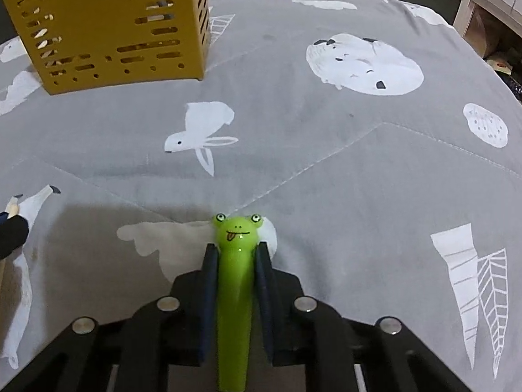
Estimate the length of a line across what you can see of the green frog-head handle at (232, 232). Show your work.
Real span ≈ 1.8 cm
Edges: (216, 232), (257, 233)
Span in the image = √((257 − 216)² + (233 − 232)²) = 41 px
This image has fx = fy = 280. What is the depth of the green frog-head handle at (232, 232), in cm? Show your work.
Depth = focal length × real span ÷ span in the image = 280 × 1.8 ÷ 41 = 12.3 cm
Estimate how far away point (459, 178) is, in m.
0.143
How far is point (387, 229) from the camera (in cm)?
12.9
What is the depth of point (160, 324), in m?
0.066
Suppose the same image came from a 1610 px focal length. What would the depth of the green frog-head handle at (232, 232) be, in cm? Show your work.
Depth = focal length × real span ÷ span in the image = 1610 × 1.8 ÷ 41 = 70.7 cm
